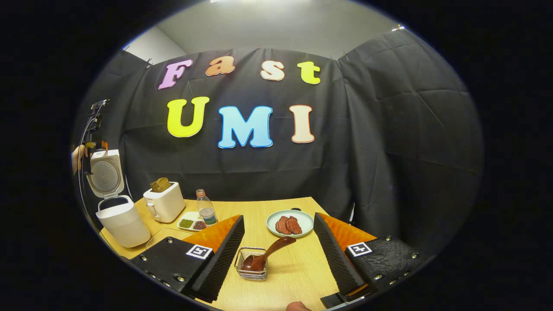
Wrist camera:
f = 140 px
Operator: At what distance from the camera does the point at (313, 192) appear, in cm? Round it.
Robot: 90 cm
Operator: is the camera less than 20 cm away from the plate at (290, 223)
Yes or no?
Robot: No
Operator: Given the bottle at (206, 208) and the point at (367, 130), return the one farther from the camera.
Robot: The point at (367, 130)
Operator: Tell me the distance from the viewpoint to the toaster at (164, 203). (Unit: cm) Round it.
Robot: 43 cm
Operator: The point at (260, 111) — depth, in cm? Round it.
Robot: 83 cm
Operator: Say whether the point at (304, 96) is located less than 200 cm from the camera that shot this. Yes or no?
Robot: Yes
